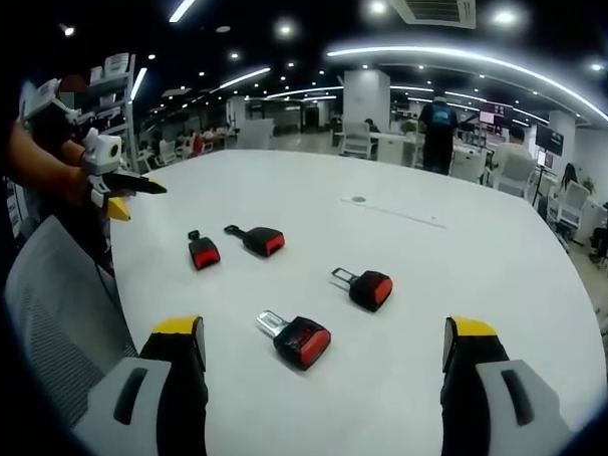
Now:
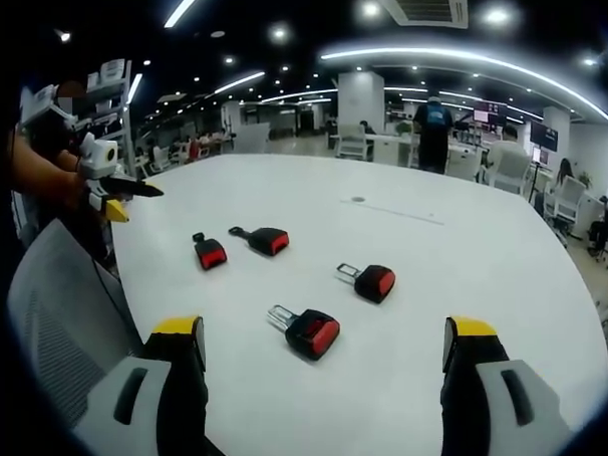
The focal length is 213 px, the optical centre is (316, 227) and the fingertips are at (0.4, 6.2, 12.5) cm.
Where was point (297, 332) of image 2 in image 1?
[286, 340]
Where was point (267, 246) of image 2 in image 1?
[262, 247]
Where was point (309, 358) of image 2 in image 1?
[297, 367]
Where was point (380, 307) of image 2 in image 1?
[376, 315]
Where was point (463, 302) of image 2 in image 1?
[461, 305]
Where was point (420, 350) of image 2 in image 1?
[415, 359]
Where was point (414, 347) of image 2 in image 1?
[409, 356]
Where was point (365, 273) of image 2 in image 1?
[361, 279]
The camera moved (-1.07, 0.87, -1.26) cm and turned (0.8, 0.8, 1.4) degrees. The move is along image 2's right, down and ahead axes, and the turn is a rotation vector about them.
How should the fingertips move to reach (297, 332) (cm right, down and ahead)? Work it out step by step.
Match in image 1: (286, 340)
Lens distortion: too large to triangulate
Estimated depth ≈ 21.1 cm
Right of the camera ≈ -2.1 cm
Down from the camera ≈ 11.4 cm
Offset = (right, down, depth) − fingertips = (-2.1, 11.4, 21.1) − (0.4, 6.2, 12.5) = (-2.5, 5.2, 8.6) cm
Would the fingertips close on that exact spot? no
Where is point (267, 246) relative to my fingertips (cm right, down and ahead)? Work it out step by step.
Match in image 1: (262, 247)
Lens distortion: small
With the camera's turn undone = (262, 247) rotated by (-0.8, -0.8, -1.4) degrees = (259, 251)
Disparity in x = 259 − 267 = -8 px, too small to triangulate
Estimated depth ≈ 37.7 cm
Right of the camera ≈ -8.9 cm
Down from the camera ≈ 3.4 cm
Offset = (right, down, depth) − fingertips = (-8.9, 3.4, 37.7) − (0.4, 6.2, 12.5) = (-9.3, -2.8, 25.2) cm
Would the fingertips close on that exact spot? no
